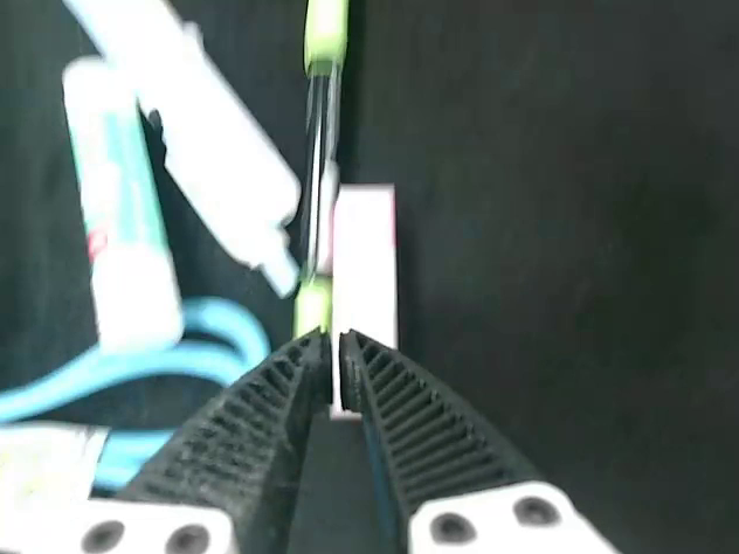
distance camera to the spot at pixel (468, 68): 182 mm
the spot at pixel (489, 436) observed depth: 92 mm
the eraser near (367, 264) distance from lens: 149 mm
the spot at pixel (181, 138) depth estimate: 162 mm
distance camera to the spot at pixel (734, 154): 177 mm
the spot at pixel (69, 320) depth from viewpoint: 155 mm
